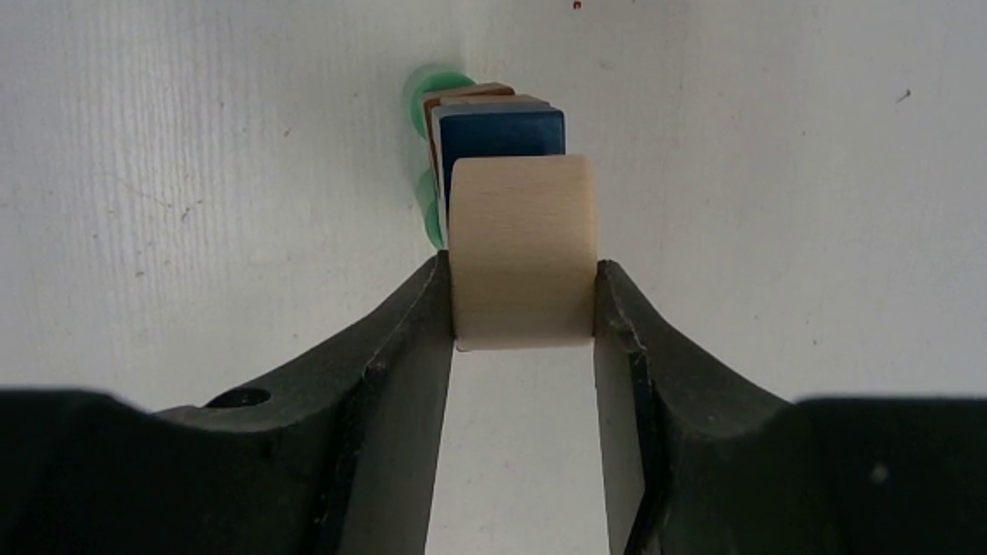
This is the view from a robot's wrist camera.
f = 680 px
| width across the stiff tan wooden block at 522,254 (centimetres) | 2.9 |
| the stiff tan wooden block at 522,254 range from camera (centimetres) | 13.5 |
